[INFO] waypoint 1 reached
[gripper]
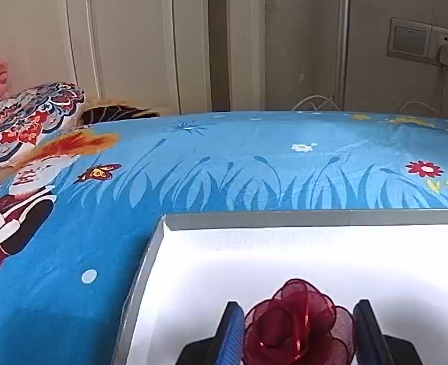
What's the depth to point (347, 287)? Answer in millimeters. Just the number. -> 204
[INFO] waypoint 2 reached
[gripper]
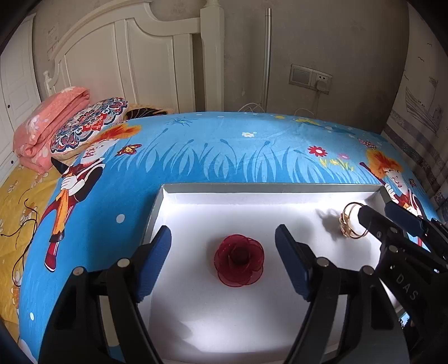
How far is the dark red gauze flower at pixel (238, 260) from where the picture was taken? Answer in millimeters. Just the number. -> 126
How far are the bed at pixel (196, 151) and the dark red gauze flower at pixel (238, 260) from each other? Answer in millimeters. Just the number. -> 183
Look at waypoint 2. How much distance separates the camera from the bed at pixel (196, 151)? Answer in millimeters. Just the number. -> 262
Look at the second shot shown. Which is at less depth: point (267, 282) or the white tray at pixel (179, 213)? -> point (267, 282)
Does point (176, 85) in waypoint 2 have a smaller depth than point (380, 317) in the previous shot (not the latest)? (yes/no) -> no
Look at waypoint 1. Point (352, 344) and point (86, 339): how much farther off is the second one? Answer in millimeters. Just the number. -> 98
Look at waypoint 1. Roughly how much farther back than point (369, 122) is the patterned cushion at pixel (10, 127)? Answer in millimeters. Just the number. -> 170
